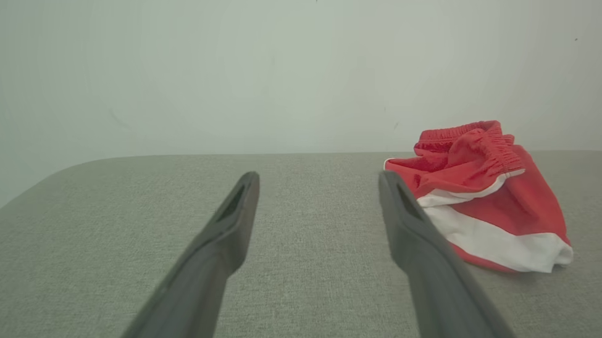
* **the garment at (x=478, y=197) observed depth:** 0.278 meters
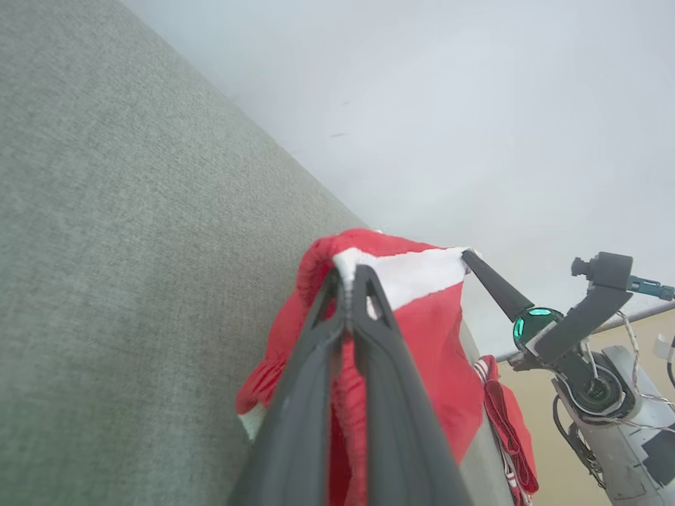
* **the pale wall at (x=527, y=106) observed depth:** 0.462 meters
